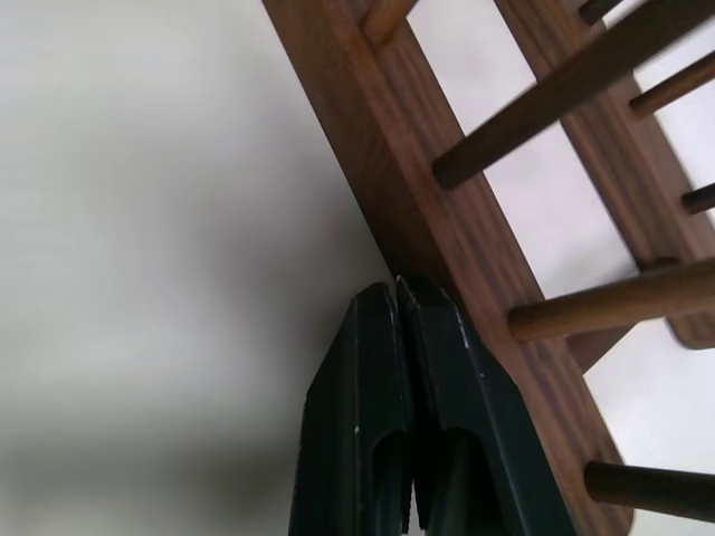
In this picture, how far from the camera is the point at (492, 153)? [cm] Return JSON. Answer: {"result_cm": 7.9}
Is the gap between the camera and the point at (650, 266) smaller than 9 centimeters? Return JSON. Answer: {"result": false}
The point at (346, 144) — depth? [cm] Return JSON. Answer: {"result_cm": 10.3}
